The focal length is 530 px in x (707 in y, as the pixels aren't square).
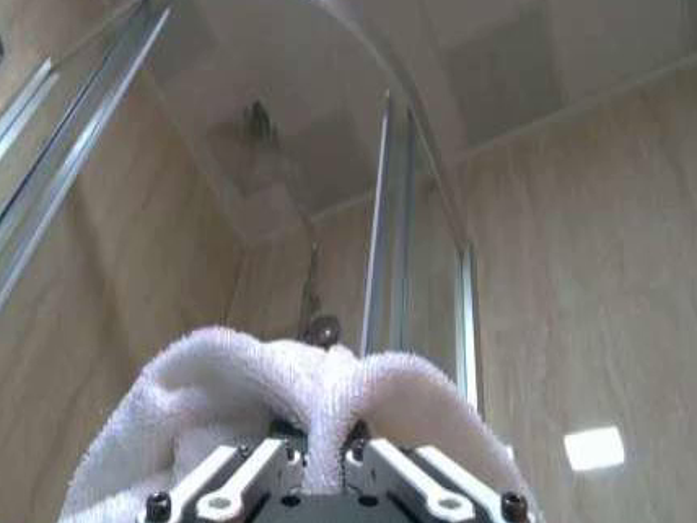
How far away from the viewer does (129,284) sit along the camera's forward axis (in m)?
1.44

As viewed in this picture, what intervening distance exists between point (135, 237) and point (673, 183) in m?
1.39

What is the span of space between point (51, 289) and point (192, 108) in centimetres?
68.1

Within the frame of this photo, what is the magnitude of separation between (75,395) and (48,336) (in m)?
0.13

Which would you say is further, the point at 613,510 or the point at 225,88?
the point at 225,88

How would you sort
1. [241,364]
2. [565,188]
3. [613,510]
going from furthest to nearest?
[565,188], [613,510], [241,364]

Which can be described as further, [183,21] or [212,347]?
[183,21]

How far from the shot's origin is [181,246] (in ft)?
5.46

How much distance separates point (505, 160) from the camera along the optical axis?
5.413ft

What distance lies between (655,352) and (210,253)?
50.13 inches

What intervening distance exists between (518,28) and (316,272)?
78.3cm

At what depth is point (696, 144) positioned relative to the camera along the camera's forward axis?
4.525 feet

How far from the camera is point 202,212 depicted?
1.79 m

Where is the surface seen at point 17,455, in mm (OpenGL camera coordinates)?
(-711, -312, -1065)

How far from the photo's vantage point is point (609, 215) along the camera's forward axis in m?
1.37

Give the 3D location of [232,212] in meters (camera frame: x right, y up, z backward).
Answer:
(-0.428, 0.134, -1.899)

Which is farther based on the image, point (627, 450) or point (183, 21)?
point (183, 21)

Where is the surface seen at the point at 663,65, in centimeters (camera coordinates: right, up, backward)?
(84.7, 39.9, -154.7)

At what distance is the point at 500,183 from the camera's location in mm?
1608

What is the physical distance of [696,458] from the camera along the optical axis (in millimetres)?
1001

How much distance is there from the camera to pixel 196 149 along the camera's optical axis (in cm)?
178.7

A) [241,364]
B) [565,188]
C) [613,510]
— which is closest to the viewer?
[241,364]

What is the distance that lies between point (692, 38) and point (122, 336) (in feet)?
5.33
